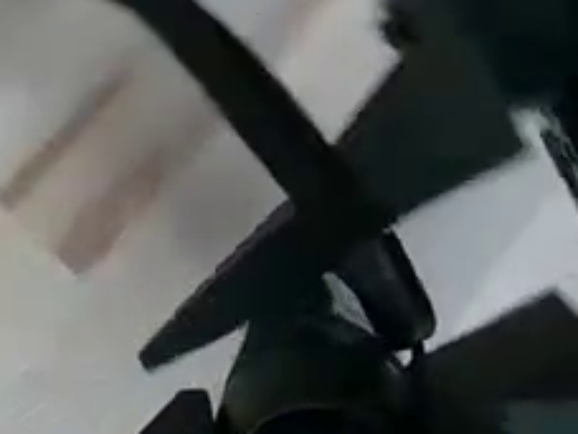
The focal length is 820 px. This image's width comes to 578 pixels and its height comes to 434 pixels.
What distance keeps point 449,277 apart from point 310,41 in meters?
0.074

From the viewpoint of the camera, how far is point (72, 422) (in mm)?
187

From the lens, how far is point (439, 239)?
0.748ft

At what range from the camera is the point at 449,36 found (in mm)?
113

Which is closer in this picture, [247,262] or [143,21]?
[247,262]

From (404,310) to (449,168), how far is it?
0.028 metres

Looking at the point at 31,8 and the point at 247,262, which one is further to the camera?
the point at 31,8

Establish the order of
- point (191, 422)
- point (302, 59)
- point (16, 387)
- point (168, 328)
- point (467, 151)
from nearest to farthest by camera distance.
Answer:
point (191, 422) < point (467, 151) < point (168, 328) < point (16, 387) < point (302, 59)

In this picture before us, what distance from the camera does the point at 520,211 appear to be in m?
0.239

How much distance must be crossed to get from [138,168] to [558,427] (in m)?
0.112

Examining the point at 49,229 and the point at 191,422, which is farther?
the point at 49,229

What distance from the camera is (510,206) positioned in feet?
0.780

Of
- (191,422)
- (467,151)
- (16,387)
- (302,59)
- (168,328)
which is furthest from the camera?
(302,59)

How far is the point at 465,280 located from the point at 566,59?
0.407 ft

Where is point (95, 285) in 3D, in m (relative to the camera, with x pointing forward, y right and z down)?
(0.190, -0.045, 0.016)

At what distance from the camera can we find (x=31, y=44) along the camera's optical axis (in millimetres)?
185

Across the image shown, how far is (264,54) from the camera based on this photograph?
0.208m

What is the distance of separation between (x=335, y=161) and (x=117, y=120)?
8.4 centimetres

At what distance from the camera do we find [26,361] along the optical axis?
183 millimetres

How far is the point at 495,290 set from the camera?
0.772 feet

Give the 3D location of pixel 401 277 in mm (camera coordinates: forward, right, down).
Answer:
(134, 18, 10)

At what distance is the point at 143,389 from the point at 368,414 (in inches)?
4.52

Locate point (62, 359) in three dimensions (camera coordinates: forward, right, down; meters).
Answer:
(0.186, -0.052, 0.033)
